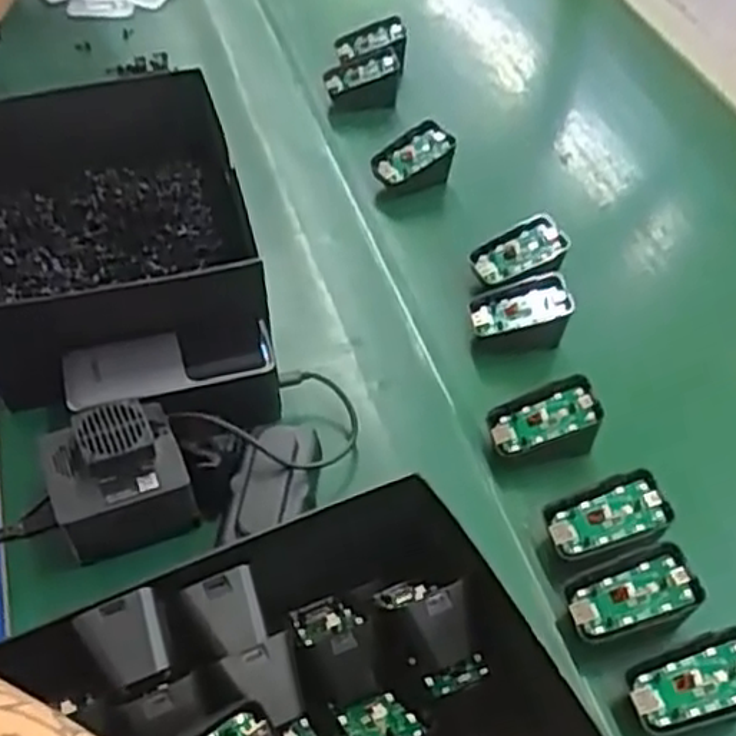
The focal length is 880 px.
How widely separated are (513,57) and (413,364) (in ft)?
1.74

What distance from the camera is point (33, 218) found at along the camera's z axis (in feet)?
2.34

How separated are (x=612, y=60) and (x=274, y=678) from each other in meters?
1.06

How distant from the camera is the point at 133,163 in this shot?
741mm

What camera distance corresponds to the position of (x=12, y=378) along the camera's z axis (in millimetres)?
586

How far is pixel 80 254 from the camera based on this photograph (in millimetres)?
700

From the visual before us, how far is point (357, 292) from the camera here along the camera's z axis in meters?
0.67

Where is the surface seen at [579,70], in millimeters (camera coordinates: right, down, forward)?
(276, -374, 1258)

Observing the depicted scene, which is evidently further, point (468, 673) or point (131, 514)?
point (131, 514)

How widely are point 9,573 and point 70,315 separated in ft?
0.54

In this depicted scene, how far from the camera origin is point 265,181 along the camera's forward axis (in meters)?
0.78

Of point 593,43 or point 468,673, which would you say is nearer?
point 468,673

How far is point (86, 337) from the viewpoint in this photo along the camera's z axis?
574mm

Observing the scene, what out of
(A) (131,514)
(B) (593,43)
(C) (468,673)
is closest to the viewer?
(C) (468,673)

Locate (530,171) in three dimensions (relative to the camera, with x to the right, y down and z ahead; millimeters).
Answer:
(227, -261, 1318)

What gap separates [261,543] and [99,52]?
72.4 centimetres

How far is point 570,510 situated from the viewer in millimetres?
519

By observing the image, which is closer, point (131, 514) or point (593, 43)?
point (131, 514)

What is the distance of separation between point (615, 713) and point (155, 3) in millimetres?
926

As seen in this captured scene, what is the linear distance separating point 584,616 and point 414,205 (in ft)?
1.43

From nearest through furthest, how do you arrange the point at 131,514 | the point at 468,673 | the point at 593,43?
the point at 468,673 → the point at 131,514 → the point at 593,43

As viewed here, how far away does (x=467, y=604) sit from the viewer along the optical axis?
41.8 cm

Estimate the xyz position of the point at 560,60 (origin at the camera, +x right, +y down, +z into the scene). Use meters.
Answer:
(0.255, -0.392, 1.279)
